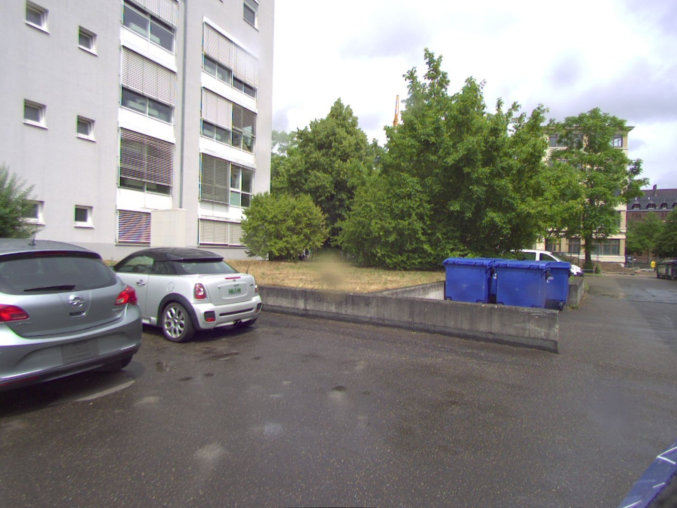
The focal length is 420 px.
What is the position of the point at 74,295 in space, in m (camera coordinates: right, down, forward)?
(-2.48, 0.38, 3.92)

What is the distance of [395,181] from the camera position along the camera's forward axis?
16248 mm

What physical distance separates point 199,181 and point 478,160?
1283 cm

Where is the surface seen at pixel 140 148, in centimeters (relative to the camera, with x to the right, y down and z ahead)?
(-811, -413, 1703)

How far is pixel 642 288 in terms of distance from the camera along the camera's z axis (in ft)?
68.2

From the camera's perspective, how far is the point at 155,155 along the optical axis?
19291 mm

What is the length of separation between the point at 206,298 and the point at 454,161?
10.8 meters

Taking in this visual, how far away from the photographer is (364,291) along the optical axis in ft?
25.7

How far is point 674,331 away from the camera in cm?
903

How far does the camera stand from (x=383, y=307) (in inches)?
291

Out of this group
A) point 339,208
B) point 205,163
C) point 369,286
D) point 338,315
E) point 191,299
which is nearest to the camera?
point 191,299

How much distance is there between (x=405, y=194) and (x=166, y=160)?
1056 cm

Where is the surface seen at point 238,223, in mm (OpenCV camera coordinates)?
(-5467, -1596, 22736)

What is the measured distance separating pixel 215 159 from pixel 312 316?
15333 mm

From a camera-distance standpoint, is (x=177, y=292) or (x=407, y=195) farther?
(x=407, y=195)

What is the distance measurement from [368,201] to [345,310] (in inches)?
347

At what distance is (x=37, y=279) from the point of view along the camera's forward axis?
146 inches

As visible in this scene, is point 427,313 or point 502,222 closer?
point 427,313

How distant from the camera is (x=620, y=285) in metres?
22.9

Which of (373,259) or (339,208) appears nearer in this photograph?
(373,259)

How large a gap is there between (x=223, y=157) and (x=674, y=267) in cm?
3154

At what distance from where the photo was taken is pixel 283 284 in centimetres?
930

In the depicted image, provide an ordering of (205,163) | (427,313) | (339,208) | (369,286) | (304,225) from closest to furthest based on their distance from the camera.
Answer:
1. (427,313)
2. (369,286)
3. (304,225)
4. (205,163)
5. (339,208)
